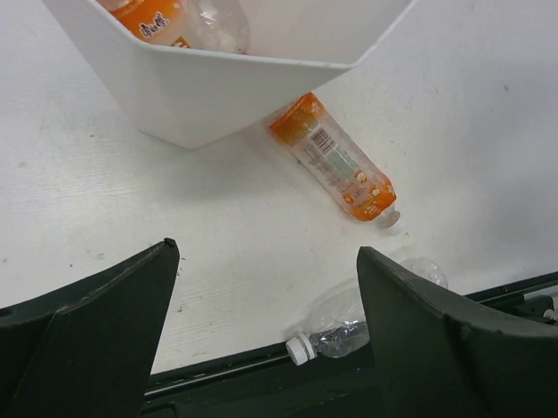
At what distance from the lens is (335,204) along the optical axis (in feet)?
1.515

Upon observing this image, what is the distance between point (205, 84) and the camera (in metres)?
0.165

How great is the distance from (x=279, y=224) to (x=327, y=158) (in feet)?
0.328

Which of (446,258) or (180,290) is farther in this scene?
(446,258)

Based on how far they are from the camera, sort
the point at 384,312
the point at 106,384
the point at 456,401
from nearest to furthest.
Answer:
the point at 456,401 < the point at 106,384 < the point at 384,312

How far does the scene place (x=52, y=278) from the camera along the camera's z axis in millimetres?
354

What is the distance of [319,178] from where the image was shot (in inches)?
17.01

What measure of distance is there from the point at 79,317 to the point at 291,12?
310mm

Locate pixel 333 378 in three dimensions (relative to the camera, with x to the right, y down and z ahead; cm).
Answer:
(7.0, 21.9, 44.8)

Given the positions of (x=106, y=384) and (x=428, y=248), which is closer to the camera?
(x=106, y=384)

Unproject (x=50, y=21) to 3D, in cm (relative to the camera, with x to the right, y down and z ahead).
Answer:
(-24.1, -19.7, 36.5)

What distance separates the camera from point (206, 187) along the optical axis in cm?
41.0

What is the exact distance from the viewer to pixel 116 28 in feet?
0.394

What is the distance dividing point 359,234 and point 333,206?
0.174 feet

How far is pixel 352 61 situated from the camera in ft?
0.498

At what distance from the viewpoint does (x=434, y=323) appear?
0.077 metres

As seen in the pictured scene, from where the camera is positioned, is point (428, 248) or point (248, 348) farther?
point (428, 248)

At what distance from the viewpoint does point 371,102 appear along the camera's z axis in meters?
0.488

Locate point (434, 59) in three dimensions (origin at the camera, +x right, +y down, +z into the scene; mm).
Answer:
(236, -227, 527)

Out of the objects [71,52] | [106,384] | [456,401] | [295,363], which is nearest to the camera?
[456,401]

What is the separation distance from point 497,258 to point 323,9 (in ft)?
1.576

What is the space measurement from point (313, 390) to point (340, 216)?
0.225 m

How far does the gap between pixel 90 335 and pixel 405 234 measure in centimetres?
47.1
